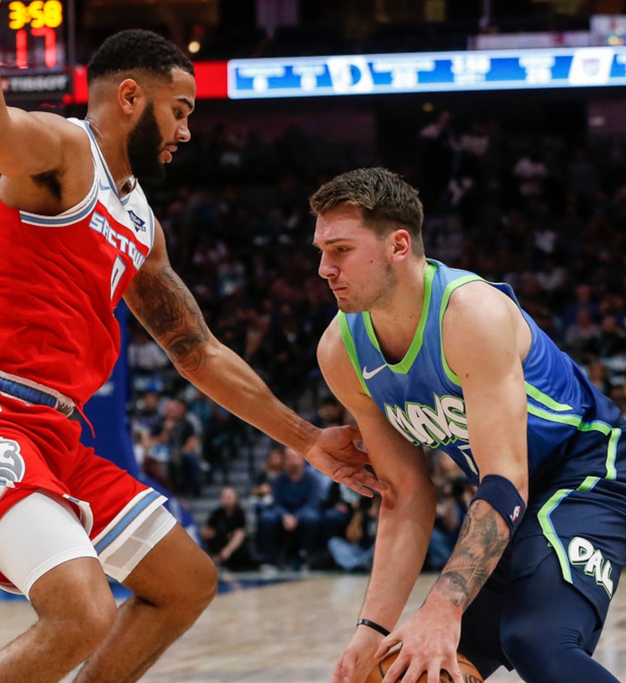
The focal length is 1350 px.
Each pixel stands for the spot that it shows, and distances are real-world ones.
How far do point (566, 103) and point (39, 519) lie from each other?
22409 mm

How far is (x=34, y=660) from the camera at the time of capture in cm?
330

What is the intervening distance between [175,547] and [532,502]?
1.01m

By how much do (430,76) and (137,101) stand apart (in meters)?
17.0

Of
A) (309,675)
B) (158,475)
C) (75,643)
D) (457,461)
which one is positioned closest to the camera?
(75,643)

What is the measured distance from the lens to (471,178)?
2330 cm

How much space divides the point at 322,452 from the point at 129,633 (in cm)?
84

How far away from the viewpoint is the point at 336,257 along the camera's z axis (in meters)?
3.51

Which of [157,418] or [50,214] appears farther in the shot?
[157,418]

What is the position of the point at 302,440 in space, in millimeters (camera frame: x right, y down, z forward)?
(-32, 314, 4255)

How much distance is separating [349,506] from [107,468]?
9807 millimetres

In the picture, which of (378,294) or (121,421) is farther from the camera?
(121,421)

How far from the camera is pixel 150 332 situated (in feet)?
14.9

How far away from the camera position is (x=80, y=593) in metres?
3.31

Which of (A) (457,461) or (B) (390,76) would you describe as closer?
(A) (457,461)

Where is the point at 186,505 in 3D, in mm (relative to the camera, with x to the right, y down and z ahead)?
(-1402, 1809, 14816)

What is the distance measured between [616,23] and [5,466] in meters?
18.3

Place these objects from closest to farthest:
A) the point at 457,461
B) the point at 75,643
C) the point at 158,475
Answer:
1. the point at 75,643
2. the point at 457,461
3. the point at 158,475

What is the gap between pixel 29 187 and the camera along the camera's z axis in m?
3.54

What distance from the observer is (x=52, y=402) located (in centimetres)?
366

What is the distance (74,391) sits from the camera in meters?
3.69

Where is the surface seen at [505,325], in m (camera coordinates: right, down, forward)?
(0.49, -0.04, 3.45)

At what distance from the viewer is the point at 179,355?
434 centimetres
